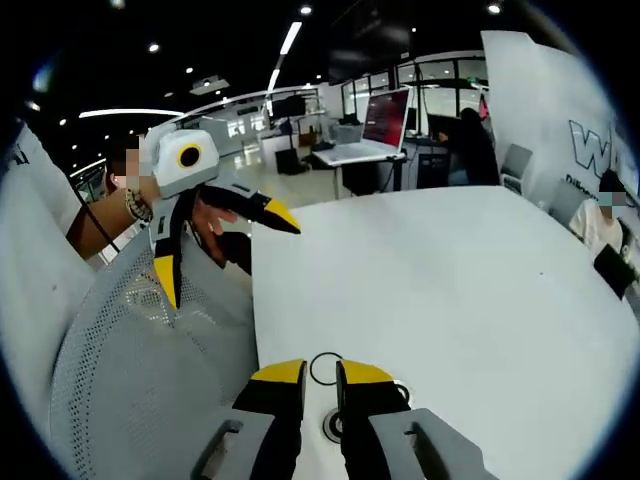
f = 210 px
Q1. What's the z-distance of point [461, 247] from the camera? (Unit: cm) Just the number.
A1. 38.5

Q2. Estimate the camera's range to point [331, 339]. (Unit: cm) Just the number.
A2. 25.6

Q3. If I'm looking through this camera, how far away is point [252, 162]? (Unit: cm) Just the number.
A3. 414.0

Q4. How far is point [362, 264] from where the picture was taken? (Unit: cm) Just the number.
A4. 36.9

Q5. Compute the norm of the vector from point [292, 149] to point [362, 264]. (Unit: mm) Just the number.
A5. 3389

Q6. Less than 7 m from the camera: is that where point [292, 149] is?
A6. Yes.

